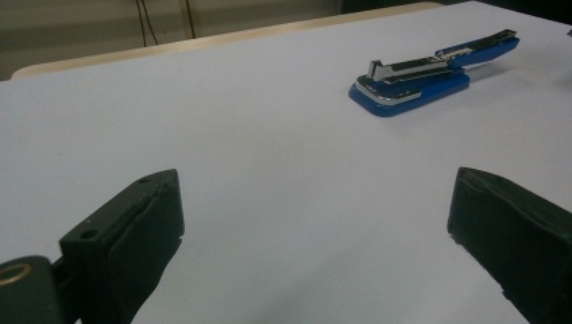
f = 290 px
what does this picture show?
it's a gripper's view of a white table with an open blue stapler on it.
camera to point 406,224 distance pls
Answer in millimeters. Answer in JSON.
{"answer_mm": 185}
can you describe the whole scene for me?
a blue and silver stapler lies opened out on a white tabletop, towards the upper right. two dark gripper fingers reach in from the lower left and lower right, with empty table between them. past the far edge of the table there's a dim background with a couple of thin dark cables.
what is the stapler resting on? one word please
table
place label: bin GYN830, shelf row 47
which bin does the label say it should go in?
bin GYN830
What depth would a depth sensor at the camera report for point 70,80? Answer in millimeters. Answer in JSON.
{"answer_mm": 317}
